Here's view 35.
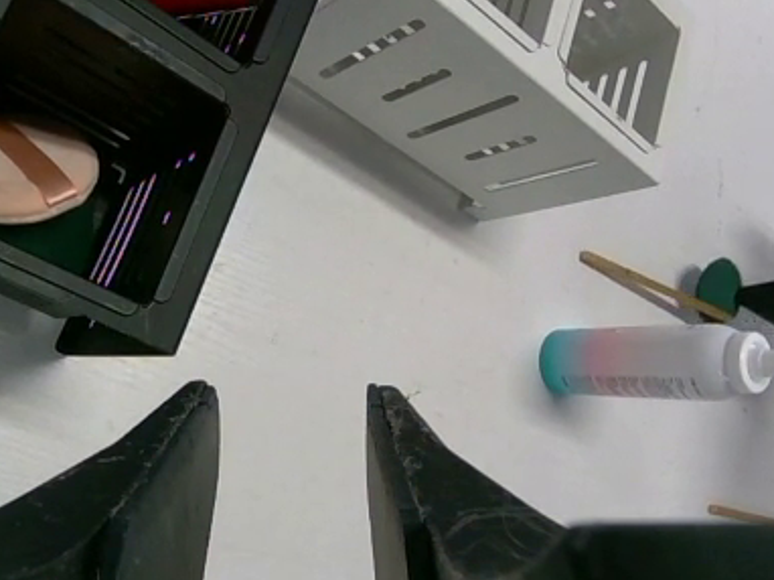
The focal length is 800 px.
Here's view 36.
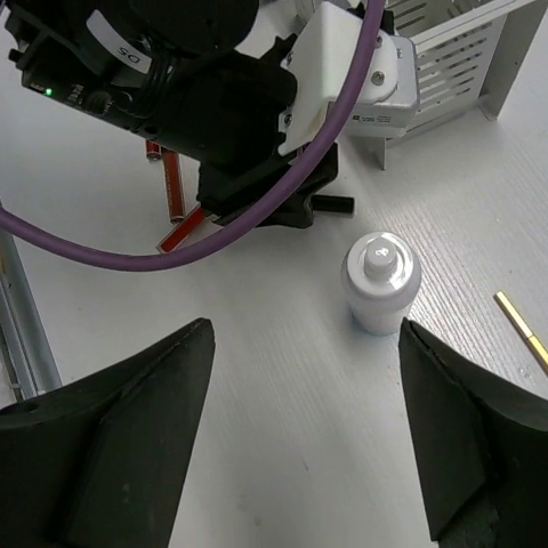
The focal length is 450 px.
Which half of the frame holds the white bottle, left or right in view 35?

right

